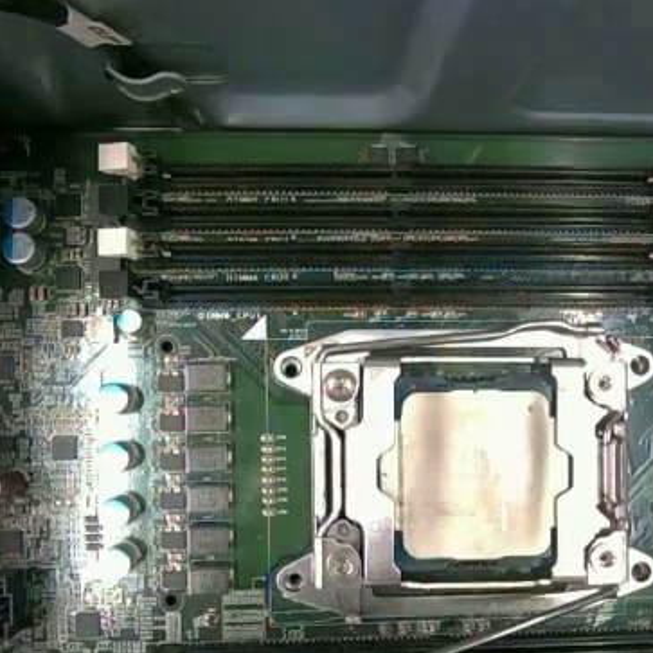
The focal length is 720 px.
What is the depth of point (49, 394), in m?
0.19
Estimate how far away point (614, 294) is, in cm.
19.3
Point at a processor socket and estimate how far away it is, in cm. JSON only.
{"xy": [470, 463], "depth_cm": 18.5}
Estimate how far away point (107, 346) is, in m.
0.19
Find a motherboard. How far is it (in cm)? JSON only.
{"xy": [274, 405], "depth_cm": 18.9}
